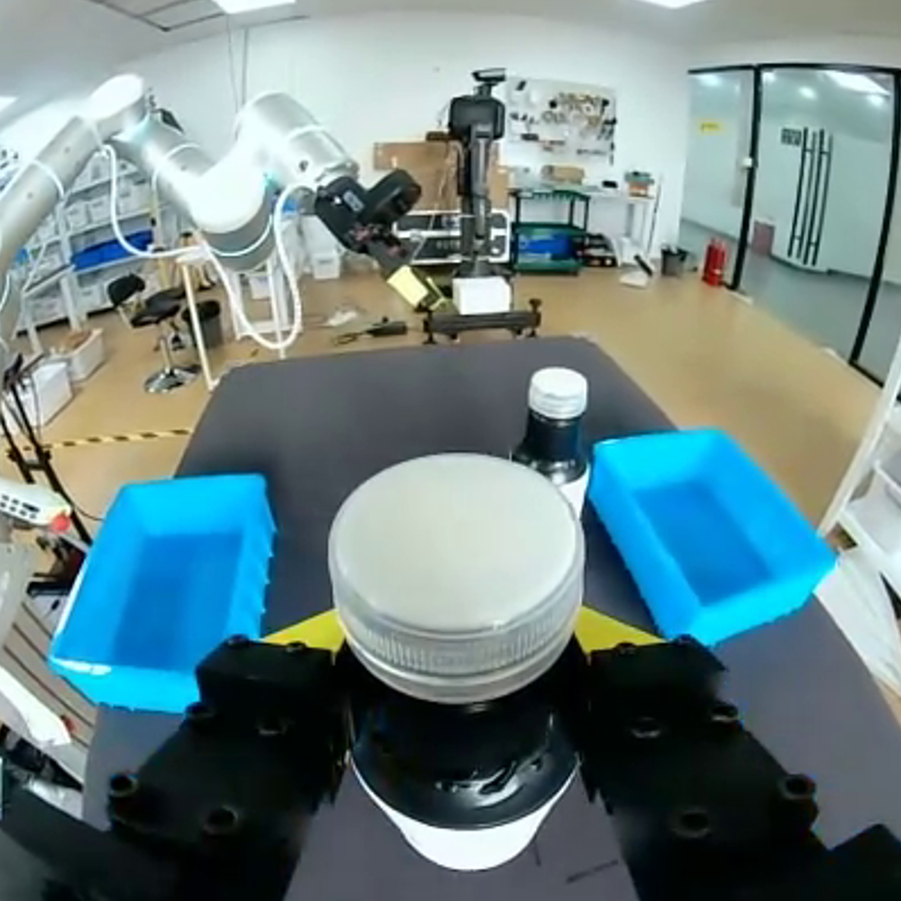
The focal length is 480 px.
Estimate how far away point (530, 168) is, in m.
4.101
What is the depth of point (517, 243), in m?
3.980
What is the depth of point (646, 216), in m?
4.406
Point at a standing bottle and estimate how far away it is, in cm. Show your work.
Pixel: (553, 422)
Opposite edges: (521, 441), (585, 441)
Size in pixels = 585 − 521 = 64 px
True size ≈ 4.6 cm
Distance = focal length × true size ÷ size in pixels = 480 × 4.6 ÷ 64 = 34.5 cm
